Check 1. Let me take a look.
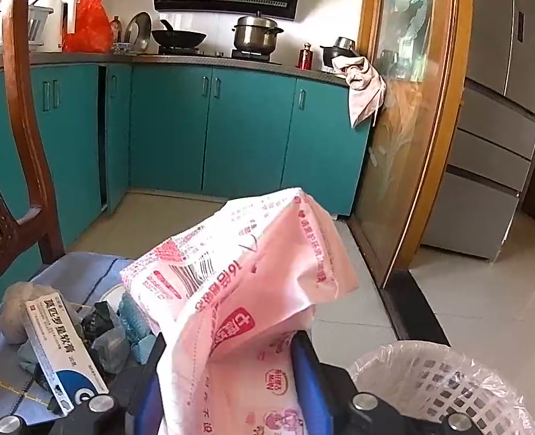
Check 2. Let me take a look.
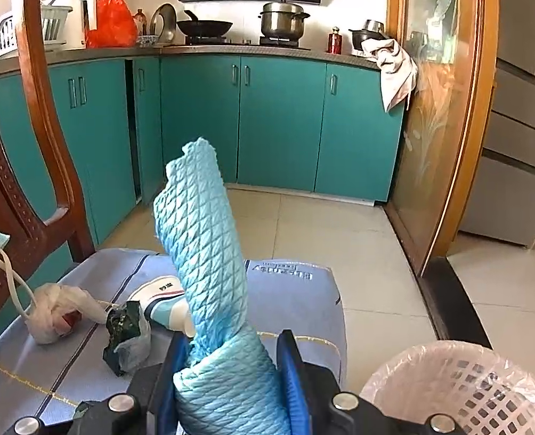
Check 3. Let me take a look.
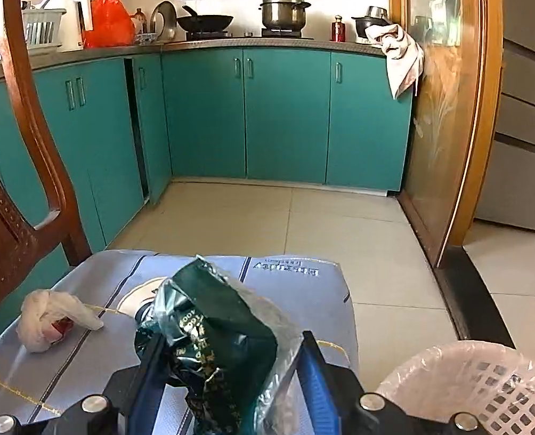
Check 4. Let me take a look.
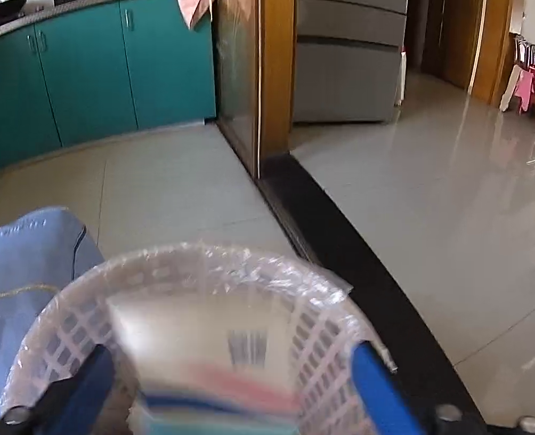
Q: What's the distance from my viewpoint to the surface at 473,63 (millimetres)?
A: Approximately 3107 mm.
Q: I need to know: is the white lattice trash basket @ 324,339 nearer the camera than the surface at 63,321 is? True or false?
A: False.
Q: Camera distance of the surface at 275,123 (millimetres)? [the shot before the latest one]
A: Approximately 1581 mm.
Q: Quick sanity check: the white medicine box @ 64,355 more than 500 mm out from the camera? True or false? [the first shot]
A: False.
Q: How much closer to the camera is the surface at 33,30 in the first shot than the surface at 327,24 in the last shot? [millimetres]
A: 687 mm.
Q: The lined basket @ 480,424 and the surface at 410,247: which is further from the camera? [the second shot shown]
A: The surface at 410,247.
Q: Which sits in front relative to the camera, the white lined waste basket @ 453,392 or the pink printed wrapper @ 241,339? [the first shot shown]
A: The pink printed wrapper.
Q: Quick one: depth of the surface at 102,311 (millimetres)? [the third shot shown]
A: Approximately 364 mm.
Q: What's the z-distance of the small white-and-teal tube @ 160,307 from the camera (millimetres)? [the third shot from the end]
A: Approximately 340 mm.
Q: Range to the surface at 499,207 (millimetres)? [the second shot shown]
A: Approximately 1484 mm.
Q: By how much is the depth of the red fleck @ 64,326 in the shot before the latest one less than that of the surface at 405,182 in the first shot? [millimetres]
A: 913 mm.
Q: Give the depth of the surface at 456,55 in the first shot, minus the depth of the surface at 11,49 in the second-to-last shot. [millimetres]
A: 649 mm.
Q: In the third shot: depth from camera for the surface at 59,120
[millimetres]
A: Approximately 806 mm.
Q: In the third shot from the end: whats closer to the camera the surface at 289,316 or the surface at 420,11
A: The surface at 289,316.
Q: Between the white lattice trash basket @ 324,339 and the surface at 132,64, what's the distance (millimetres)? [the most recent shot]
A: Approximately 1530 mm.
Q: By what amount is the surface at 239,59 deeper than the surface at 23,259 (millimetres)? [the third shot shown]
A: Approximately 1113 mm.
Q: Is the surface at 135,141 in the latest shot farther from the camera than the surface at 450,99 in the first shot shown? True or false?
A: True.
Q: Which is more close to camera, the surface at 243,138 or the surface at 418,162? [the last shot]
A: The surface at 243,138.
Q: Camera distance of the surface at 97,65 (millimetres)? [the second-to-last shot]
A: Approximately 954 mm.
